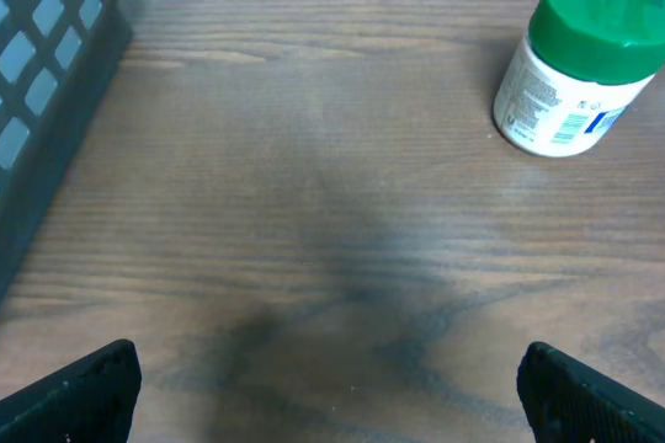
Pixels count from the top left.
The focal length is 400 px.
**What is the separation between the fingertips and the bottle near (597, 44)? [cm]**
~18.7cm

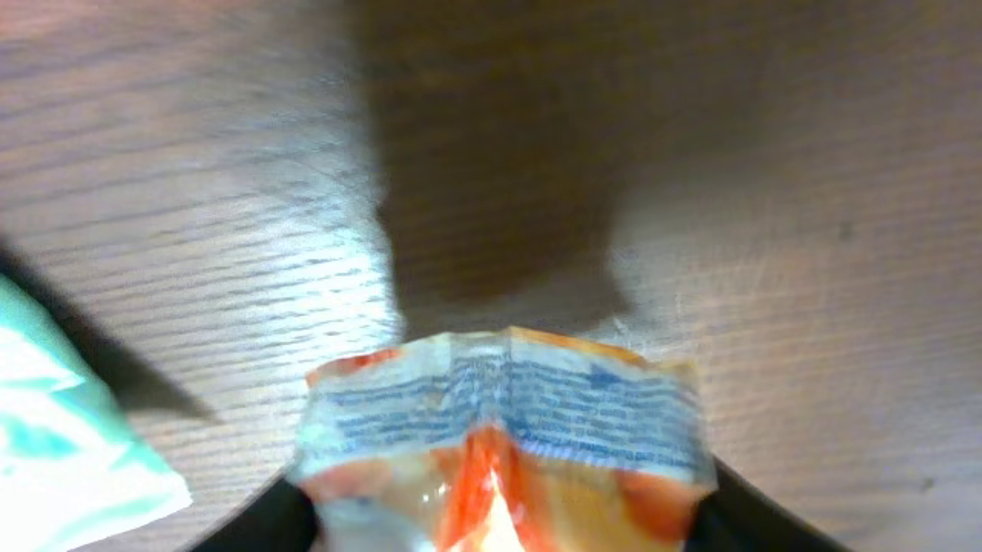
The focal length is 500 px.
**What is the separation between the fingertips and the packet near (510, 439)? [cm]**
~3.3cm

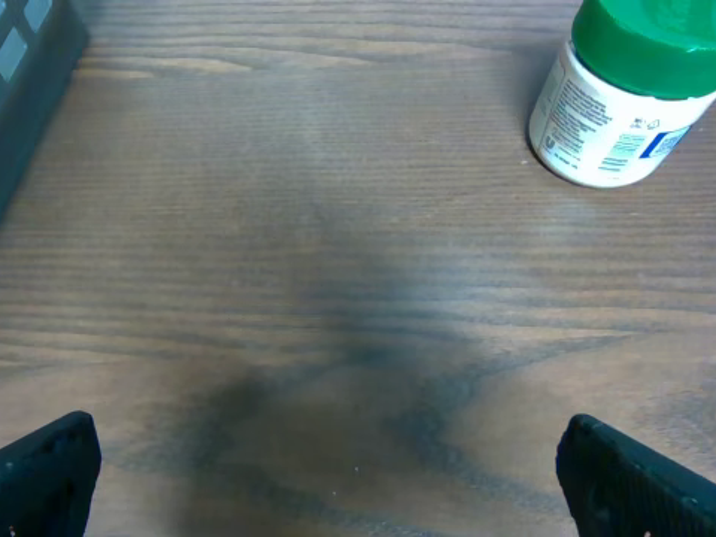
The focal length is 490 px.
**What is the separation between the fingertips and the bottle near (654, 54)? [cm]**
~18.7cm

